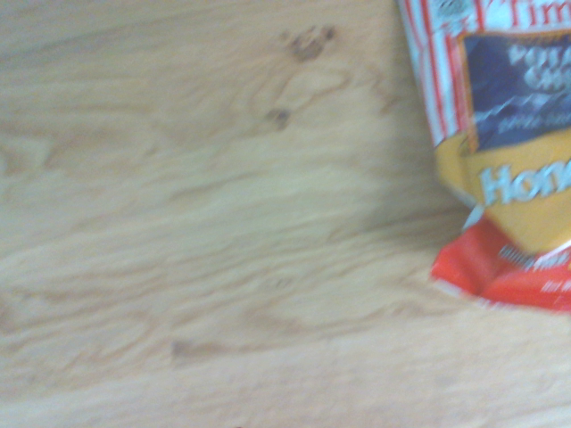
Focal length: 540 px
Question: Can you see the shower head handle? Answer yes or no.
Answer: no

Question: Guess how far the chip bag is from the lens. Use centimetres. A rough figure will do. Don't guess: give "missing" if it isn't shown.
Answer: 23

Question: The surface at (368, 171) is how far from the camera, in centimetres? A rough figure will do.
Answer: 27

